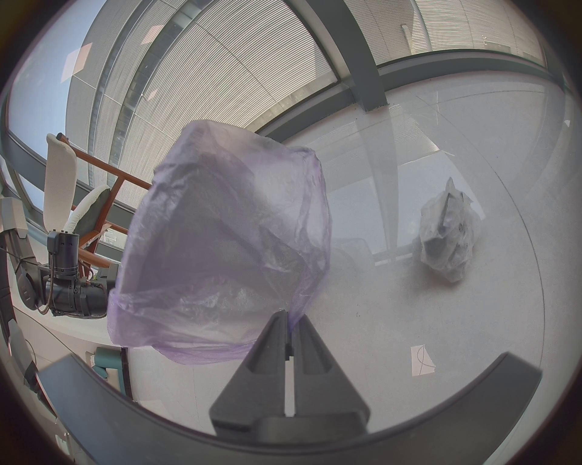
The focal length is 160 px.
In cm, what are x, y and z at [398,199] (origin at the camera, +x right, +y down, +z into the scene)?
(17.6, -5.4, 21.8)

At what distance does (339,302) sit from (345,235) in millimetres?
107

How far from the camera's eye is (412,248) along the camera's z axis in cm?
18.5

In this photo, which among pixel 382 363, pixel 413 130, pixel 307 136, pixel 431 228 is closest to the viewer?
pixel 431 228

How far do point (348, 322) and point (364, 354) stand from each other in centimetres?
5.2

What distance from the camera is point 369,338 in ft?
0.572

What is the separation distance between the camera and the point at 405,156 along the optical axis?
0.229 m

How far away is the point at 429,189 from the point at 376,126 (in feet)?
0.655

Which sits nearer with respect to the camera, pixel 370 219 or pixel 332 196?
pixel 370 219

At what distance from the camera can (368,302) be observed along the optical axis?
0.641 feet

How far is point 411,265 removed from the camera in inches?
7.03

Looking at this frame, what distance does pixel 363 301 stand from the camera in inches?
7.84

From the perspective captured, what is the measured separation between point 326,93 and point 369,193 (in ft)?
1.189

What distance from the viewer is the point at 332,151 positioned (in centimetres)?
33.6

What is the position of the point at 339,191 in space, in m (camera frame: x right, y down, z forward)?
(0.097, -0.080, 0.288)

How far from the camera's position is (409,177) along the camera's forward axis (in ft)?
0.708

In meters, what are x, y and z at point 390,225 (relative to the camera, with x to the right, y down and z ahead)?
(0.156, -0.012, 0.214)

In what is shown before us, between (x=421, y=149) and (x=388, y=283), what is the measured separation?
0.818 feet

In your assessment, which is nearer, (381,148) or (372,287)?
(372,287)

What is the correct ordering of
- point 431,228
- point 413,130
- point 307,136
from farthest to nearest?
point 307,136, point 413,130, point 431,228

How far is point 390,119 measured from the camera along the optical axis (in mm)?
270

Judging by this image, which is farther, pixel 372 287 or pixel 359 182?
pixel 359 182

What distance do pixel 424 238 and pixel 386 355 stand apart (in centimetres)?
15.8
